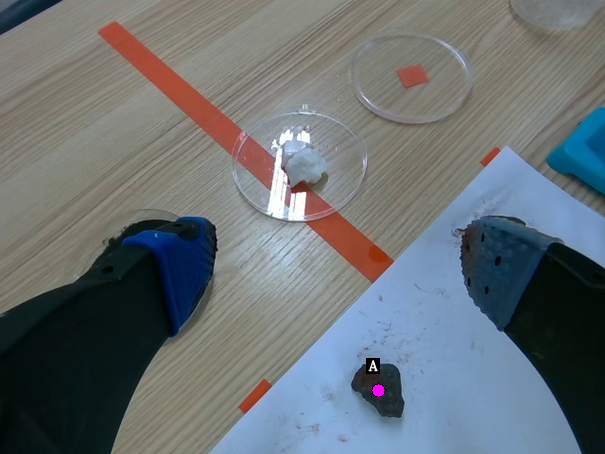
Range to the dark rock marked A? It's 18.3 centimeters away.
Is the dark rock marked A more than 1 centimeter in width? yes
